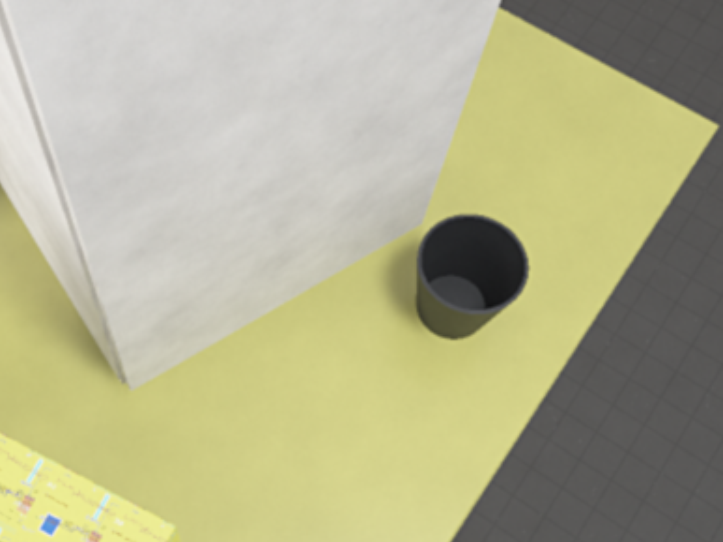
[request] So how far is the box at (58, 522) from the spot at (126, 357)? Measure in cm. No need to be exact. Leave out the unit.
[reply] 14
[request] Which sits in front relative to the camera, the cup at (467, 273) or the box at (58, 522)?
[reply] box
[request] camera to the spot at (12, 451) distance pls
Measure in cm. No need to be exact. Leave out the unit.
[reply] 68
